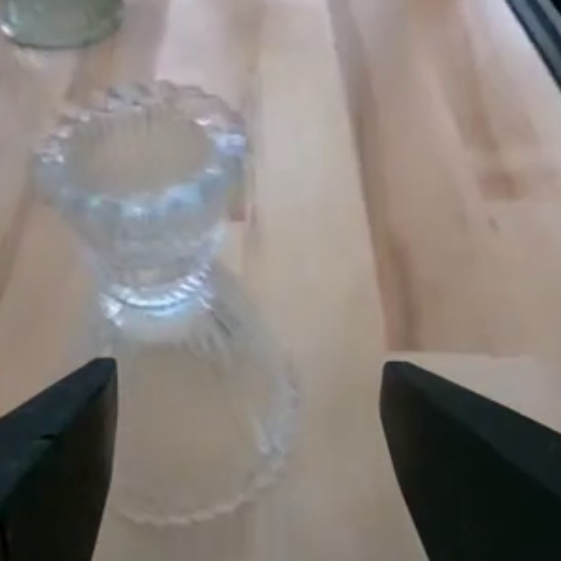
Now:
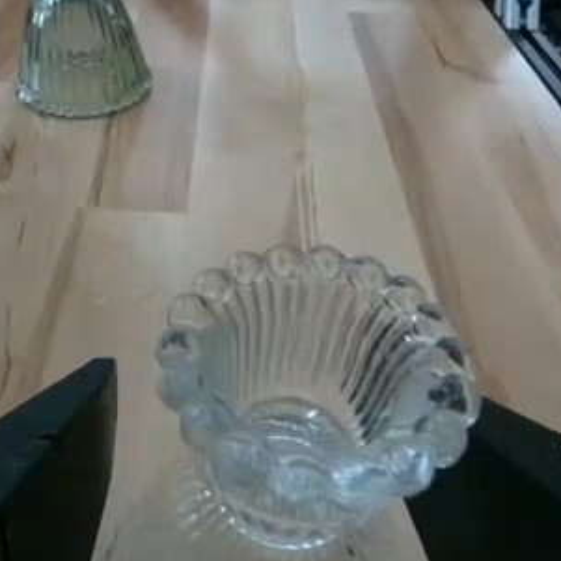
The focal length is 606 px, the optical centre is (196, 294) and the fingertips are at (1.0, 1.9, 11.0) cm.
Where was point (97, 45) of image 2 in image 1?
out of view
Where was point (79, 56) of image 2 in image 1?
out of view
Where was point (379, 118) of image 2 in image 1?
[332, 33]
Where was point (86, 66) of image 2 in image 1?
[59, 0]
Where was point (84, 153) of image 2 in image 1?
[59, 79]
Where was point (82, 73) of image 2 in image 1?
[56, 7]
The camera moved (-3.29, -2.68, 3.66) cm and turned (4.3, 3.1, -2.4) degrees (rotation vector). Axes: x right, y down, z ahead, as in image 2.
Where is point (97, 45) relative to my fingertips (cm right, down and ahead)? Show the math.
Same point in image 1: out of view, so can't triangulate
Depth ≈ 30.1 cm
Right of the camera = (x - centre x) * depth / focal length = (97 - 196) * 30.1 / 606 = -4.9 cm
Down from the camera = (y - centre y) * depth / focal length = (45 - 294) * 30.1 / 606 = -12.4 cm
Offset = (right, down, depth) - fingertips = (-4.9, -12.4, 30.1) - (1.0, 1.9, 11.0) = (-5.9, -14.3, 19.1) cm
Is that point where the fingertips would close? no
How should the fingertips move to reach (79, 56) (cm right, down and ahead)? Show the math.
Same point in image 1: out of view, so can't triangulate
Depth ≈ 29.9 cm
Right of the camera = (x - centre x) * depth / focal length = (79 - 196) * 29.9 / 606 = -5.8 cm
Down from the camera = (y - centre y) * depth / focal length = (56 - 294) * 29.9 / 606 = -11.7 cm
Offset = (right, down, depth) - fingertips = (-5.8, -11.7, 29.9) - (1.0, 1.9, 11.0) = (-6.8, -13.6, 18.9) cm
Is that point where the fingertips would close? no
